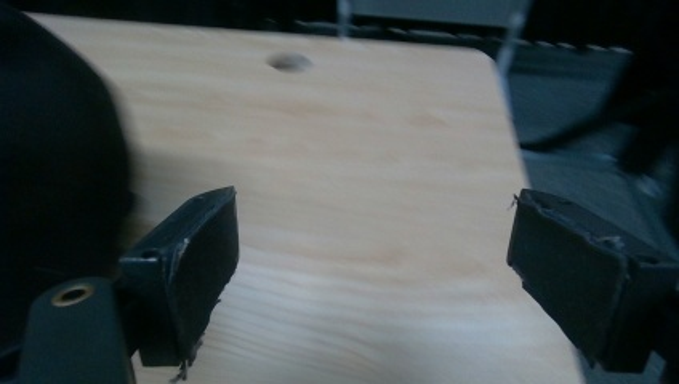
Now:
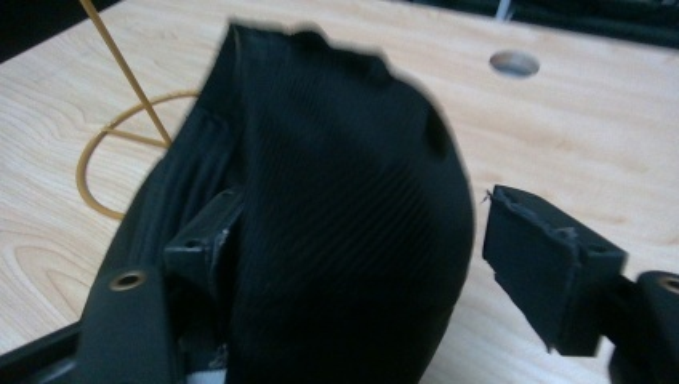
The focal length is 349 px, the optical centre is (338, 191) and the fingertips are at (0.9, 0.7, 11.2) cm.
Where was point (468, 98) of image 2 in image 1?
[246, 89]
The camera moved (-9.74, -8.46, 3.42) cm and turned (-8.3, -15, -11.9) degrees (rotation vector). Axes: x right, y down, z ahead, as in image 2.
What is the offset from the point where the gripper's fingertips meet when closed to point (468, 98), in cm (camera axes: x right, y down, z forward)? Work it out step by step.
Match in image 1: (246, 89)
Lens distortion: small
With the camera's turn undone = (246, 89) rotated by (8.3, 15, 11.9) degrees = (365, 27)
Parallax in x = 365 - 468 = -103 px
Pixels from centre = 365 - 338 = 27 px
Depth = (focal length × move right - pixels from centre × move ahead) / parallax = (349 × (-9.74) - 27 × 3.42) / (-103) = (-3399.26 - 92.34) / (-103) = -3491.6 / (-103) = 33.9 cm
Right of the camera = (x - centre x) × depth / focal length = (468 - 338) × 33.9 / 349 = 12.6 cm
Down from the camera = (y - centre y) × depth / focal length = (98 - 191) × 33.9 / 349 = -9.0 cm
From the fingertips = (right, down, depth) - fingertips = (12.6, -9.0, 33.9) - (0.9, 0.7, 11.2) = (11.7, -9.7, 22.7) cm
Is that point where the fingertips would close? no
